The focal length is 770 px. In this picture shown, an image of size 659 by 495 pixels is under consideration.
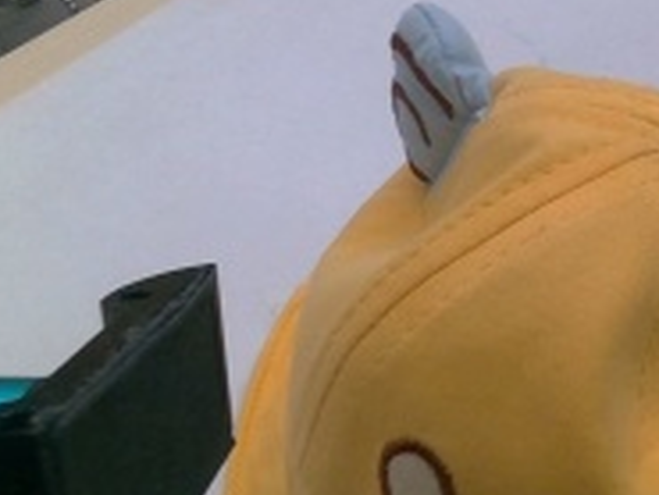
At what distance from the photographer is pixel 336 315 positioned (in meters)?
0.135

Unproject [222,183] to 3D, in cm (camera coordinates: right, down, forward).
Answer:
(-4.0, -2.5, 31.0)

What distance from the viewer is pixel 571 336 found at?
0.106 meters

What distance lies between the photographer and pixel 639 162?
117mm

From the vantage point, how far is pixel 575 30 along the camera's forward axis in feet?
1.190

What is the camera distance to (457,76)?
0.151 m

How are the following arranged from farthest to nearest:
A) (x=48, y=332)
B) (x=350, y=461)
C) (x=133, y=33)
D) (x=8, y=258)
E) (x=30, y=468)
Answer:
(x=133, y=33), (x=8, y=258), (x=48, y=332), (x=350, y=461), (x=30, y=468)

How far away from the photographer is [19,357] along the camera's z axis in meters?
0.260

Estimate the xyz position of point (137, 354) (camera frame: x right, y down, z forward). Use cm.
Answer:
(-1.8, 1.1, 7.9)

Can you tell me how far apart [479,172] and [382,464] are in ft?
0.170

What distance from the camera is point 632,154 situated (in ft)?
0.387

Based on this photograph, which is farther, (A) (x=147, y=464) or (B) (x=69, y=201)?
(B) (x=69, y=201)

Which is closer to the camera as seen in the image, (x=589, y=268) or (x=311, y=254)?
(x=589, y=268)

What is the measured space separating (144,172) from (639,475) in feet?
0.836

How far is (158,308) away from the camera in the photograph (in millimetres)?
89

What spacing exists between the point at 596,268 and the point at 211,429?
5.8 centimetres

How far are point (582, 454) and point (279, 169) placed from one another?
226 millimetres

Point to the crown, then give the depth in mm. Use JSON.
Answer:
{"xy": [628, 308], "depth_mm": 107}
